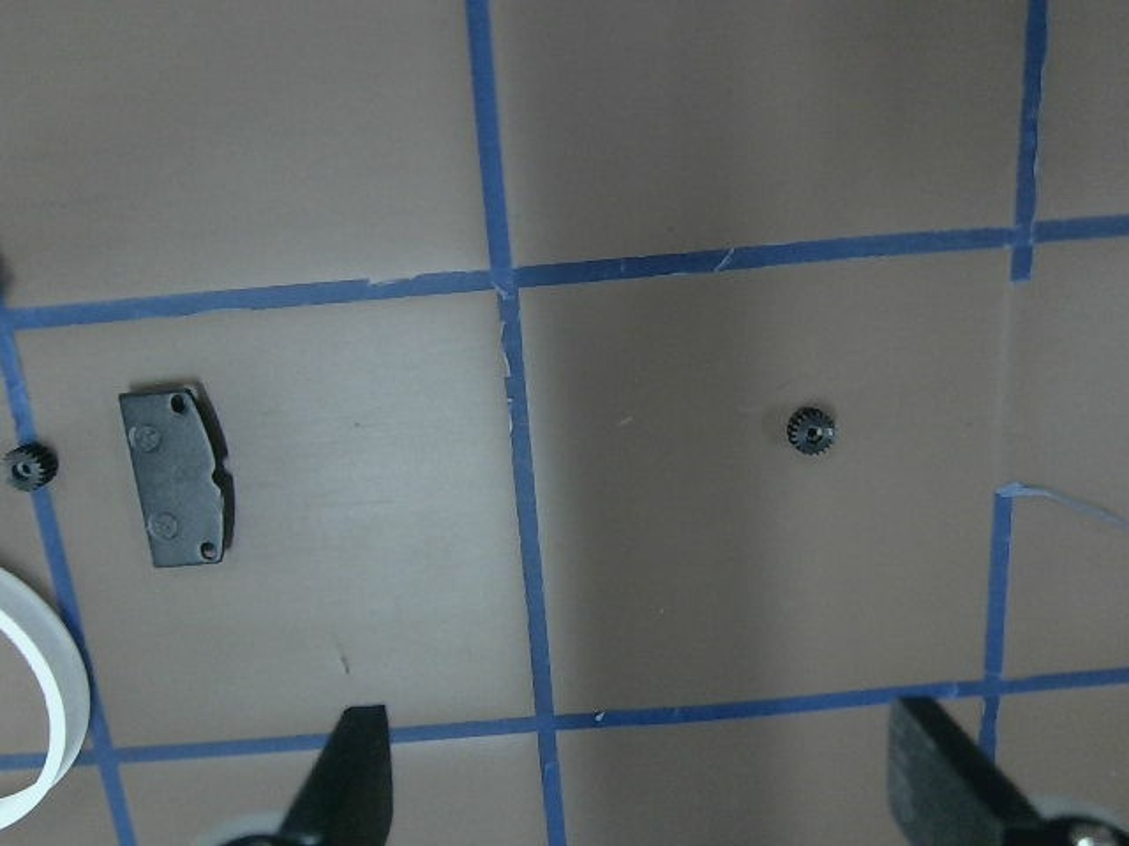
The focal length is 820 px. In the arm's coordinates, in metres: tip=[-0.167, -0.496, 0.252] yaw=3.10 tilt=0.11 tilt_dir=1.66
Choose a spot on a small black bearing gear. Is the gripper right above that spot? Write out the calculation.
Small black bearing gear: at (29, 466)
Where the gripper would land: (589, 430)
Offset right in the picture ≈ -0.274 m
Offset up in the picture ≈ -0.010 m
Picture right, in the arm's axes = (cos(yaw), sin(yaw)) = (cos(3.10), sin(3.10)) = (-0.999, 0.042)
Picture up, in the arm's axes = (-sin(yaw), cos(yaw)) = (-0.042, -0.999)
Move = offset right · picture right + offset up · picture up = -0.274 · (-0.999, 0.042) + (-0.010) · (-0.042, -0.999) = (0.274, -0.002) m
Target = tip + move = (-0.167, -0.496) + (0.274, -0.002) = (0.107, -0.498) m
Length of the move = √(0.274² + (-0.002)²) = 0.274 m
Lined up (within 0.02 m)? 0.274 ≥ 0.02, so no
